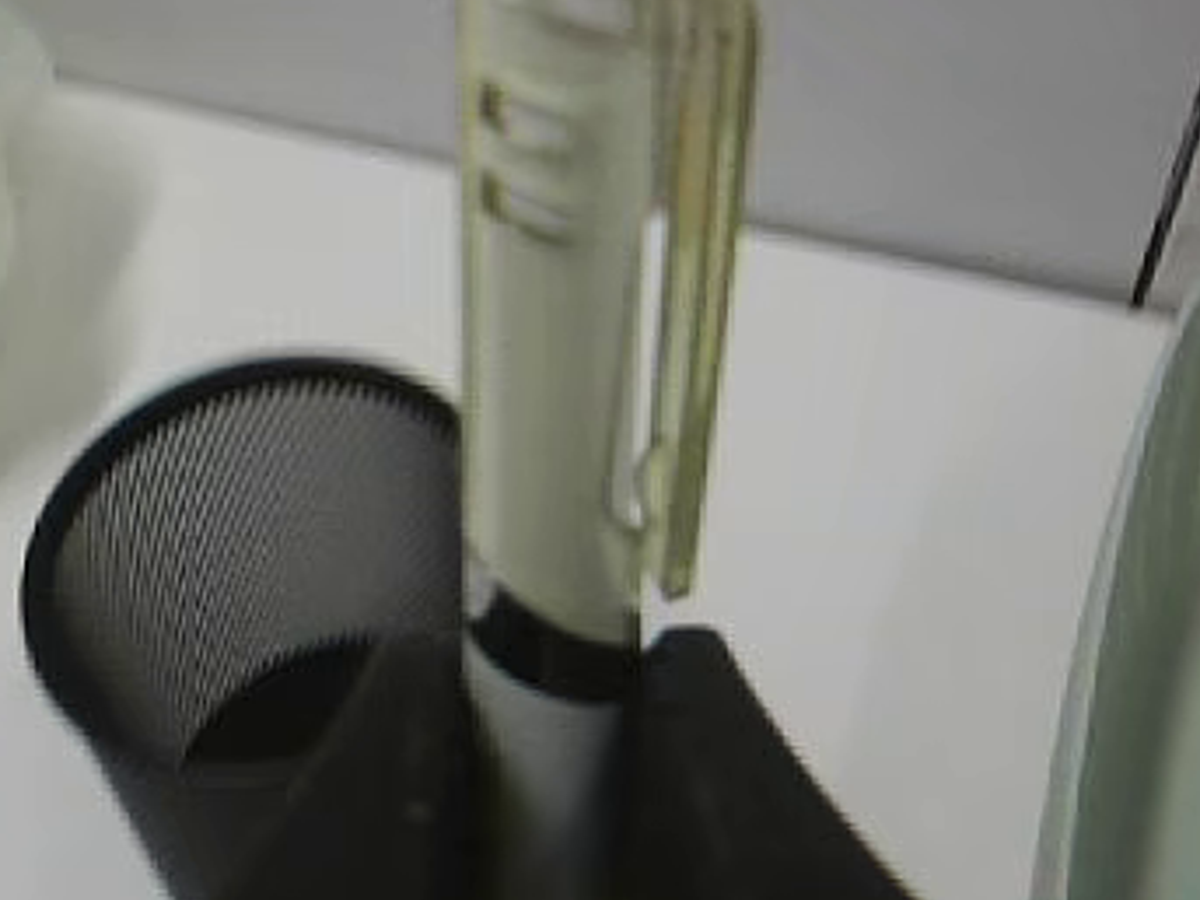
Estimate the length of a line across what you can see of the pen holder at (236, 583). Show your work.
Real span ≈ 8.7 cm
Edges: (89, 736), (413, 381)
Span in pixels = sqrt((413 - 89)^2 + (736 - 381)^2) = 481 px
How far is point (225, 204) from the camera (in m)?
0.46
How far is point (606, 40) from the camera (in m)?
0.08
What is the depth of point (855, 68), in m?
0.42
